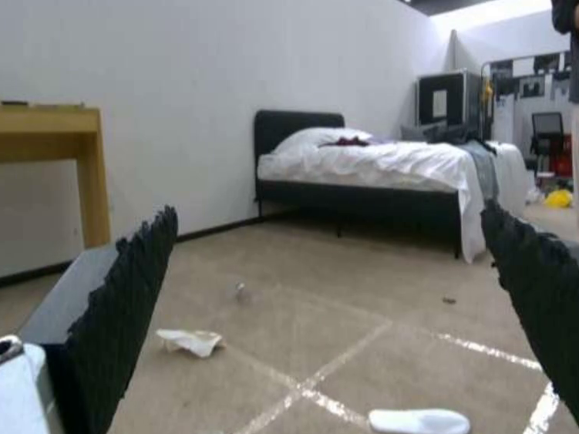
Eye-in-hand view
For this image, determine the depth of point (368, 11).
Around 500cm
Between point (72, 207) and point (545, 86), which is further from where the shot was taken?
Point (545, 86)
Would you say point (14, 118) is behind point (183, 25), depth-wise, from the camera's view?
No
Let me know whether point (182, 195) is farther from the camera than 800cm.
No
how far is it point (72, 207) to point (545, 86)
Around 562cm
